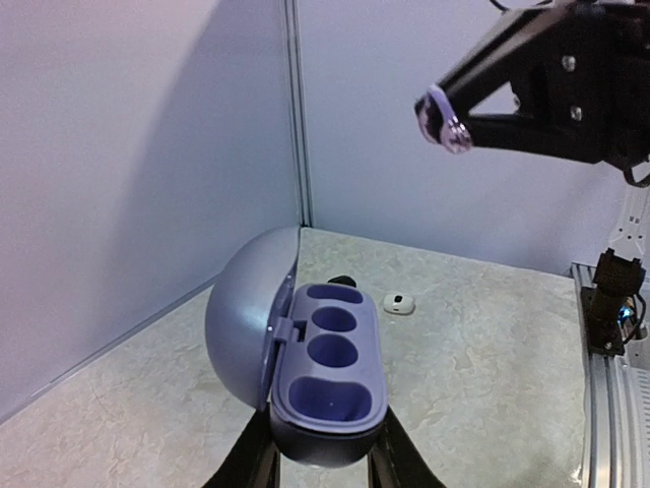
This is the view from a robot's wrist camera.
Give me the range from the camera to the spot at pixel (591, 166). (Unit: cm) The camera is 56.4 centimetres from the spot at pixel (591, 166).
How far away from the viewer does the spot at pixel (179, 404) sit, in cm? 41.1 centimetres or so.
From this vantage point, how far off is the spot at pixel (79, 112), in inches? About 17.1 inches from the camera.
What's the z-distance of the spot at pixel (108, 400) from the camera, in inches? 16.0 inches from the camera.
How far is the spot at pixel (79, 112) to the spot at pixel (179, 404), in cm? Around 47.0 centimetres.
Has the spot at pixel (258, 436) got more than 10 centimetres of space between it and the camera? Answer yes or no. no
